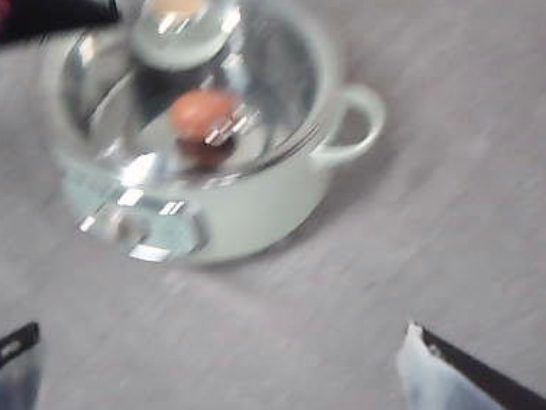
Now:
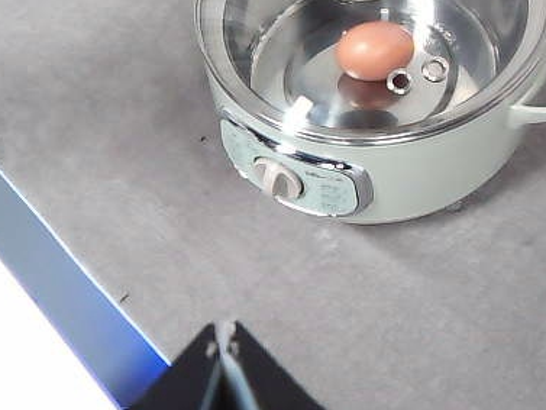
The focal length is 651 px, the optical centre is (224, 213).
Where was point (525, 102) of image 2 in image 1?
[325, 144]
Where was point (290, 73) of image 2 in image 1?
[129, 137]
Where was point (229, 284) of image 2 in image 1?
[83, 335]
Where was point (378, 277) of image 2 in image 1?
[223, 312]
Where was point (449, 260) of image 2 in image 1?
[283, 289]
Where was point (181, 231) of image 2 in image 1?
[32, 289]
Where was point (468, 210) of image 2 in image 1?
[294, 247]
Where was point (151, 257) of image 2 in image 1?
[2, 317]
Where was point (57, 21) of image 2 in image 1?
out of view
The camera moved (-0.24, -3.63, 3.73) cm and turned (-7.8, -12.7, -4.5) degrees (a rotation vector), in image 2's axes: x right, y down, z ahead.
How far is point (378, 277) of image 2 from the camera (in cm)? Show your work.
In image 1: (223, 312)
Lens distortion: small
Corrected for the turn = (223, 312) rotated by (7.8, 12.7, 4.5) degrees = (364, 229)
Parallax in y = 229 − 277 = -48 px
Pixels from centre = 229 − 213 = 16 px
Depth = (focal length × move down − pixels from centre × move ahead) ÷ parallax = (651 × (-3.63) − 16 × 3.73) ÷ (-48) = (-2363.13 − 59.68) ÷ (-48) = -2422.81 ÷ (-48) = 50.5 cm
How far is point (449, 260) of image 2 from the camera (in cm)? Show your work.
In image 1: (283, 289)
Lens distortion: small
Corrected for the turn = (283, 289) rotated by (7.8, 12.7, 4.5) degrees = (430, 212)
Parallax in y = 212 − 260 = -48 px
Pixels from centre = 212 − 213 = -1 px
Depth = (focal length × move down − pixels from centre × move ahead) ÷ parallax = (651 × (-3.63) − (-1) × 3.73) ÷ (-48) = (-2363.13 − (-3.73)) ÷ (-48) = -2359.4 ÷ (-48) = 49.2 cm
